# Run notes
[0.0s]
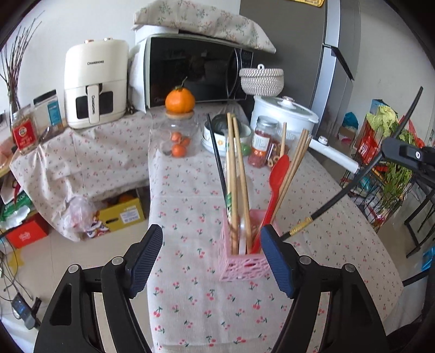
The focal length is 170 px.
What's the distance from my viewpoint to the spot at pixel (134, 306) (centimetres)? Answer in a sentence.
I'd say 38.9 cm.
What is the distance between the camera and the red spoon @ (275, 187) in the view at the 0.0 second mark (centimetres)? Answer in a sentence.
I'd estimate 19.9 cm.
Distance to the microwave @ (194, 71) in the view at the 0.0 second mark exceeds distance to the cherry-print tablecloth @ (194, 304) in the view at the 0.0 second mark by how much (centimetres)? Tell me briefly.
30.6 cm more distance.
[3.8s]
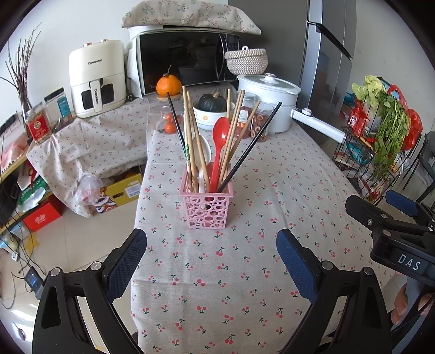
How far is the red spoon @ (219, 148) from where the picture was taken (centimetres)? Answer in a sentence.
It's roughly 25.8 cm from the lens.
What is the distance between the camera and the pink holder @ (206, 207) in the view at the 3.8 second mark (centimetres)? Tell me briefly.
Approximately 26.4 cm.
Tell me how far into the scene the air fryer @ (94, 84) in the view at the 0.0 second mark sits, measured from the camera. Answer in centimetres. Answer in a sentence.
I'd say 31.7 cm.
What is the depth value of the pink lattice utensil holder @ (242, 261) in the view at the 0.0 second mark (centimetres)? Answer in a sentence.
Its depth is about 18.3 cm.
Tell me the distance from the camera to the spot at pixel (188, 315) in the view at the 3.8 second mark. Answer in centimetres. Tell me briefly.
Roughly 19.0 cm.
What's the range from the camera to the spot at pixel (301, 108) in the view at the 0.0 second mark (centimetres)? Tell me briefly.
52.6 cm from the camera.
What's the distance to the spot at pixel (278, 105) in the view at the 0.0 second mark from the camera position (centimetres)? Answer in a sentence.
The spot at pixel (278, 105) in the view at the 0.0 second mark sits about 47.9 cm away.
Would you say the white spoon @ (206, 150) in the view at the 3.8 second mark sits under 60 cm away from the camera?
Yes
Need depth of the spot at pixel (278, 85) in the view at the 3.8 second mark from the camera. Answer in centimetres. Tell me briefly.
Roughly 47.1 cm.
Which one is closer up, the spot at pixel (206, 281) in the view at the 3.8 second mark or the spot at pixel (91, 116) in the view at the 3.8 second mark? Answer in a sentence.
Pretty sure it's the spot at pixel (206, 281) in the view at the 3.8 second mark.
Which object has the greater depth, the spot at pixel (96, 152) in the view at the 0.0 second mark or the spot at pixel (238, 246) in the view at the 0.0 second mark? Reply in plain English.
The spot at pixel (96, 152) in the view at the 0.0 second mark.
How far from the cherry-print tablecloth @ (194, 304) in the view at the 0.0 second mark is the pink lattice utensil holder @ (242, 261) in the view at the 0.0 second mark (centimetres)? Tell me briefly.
roughly 10.7 cm
